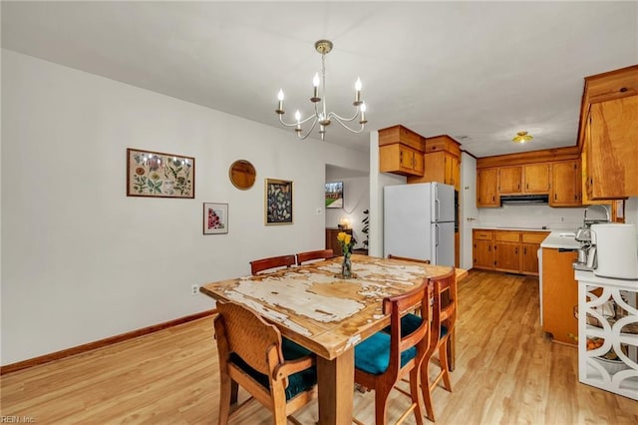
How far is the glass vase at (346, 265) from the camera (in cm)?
192.6
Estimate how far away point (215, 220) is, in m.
3.22
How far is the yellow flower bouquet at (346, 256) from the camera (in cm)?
193.3
